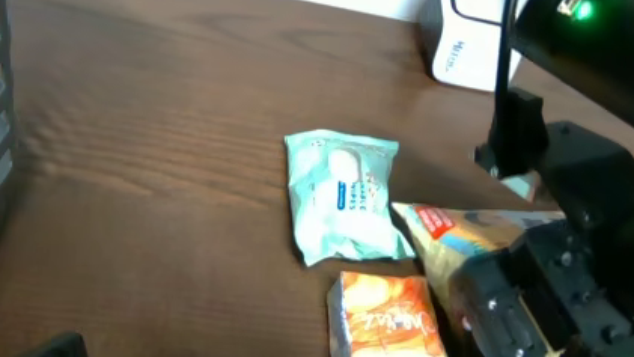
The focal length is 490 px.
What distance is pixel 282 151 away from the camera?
1.198 ft

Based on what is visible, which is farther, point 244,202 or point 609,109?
point 244,202

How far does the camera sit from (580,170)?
225mm

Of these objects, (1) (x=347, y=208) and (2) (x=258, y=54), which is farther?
(2) (x=258, y=54)

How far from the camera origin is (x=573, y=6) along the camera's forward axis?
0.460 feet

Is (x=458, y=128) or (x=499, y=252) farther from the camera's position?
(x=458, y=128)

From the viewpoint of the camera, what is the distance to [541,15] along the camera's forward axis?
14.6 centimetres

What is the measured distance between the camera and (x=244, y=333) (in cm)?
25.1

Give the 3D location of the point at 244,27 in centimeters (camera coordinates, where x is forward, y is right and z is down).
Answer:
(49.1, -7.2, -15.0)

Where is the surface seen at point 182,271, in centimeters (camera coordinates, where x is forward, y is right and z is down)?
(26.9, -7.4, 5.2)

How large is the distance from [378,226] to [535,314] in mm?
114

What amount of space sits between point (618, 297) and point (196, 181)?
24.2 centimetres

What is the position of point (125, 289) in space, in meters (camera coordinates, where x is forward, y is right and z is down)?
(0.253, -0.100, 0.058)

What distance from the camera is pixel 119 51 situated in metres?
0.410

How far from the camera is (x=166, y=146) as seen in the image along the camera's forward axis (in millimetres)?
339

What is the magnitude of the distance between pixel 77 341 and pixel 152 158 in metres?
0.249

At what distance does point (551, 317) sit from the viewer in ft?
0.632

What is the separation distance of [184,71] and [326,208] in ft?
0.637

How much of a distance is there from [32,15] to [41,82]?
0.100 meters

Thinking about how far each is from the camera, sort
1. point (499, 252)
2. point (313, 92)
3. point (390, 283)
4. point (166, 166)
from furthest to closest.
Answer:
point (313, 92) > point (166, 166) > point (390, 283) > point (499, 252)

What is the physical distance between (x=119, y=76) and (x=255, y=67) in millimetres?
117

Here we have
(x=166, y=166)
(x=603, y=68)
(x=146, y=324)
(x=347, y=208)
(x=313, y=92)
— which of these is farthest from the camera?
(x=313, y=92)

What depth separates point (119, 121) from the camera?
347mm
